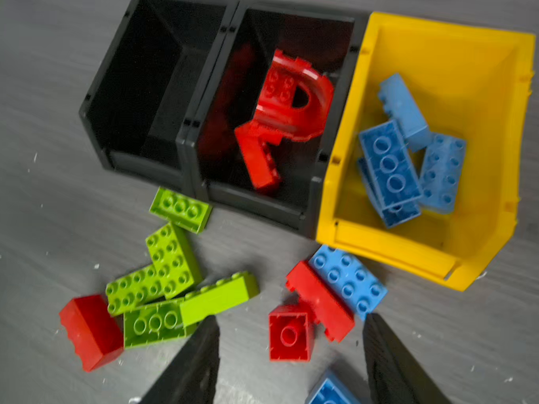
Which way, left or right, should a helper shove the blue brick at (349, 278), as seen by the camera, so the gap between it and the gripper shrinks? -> left
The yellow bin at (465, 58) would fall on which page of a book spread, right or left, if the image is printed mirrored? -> left
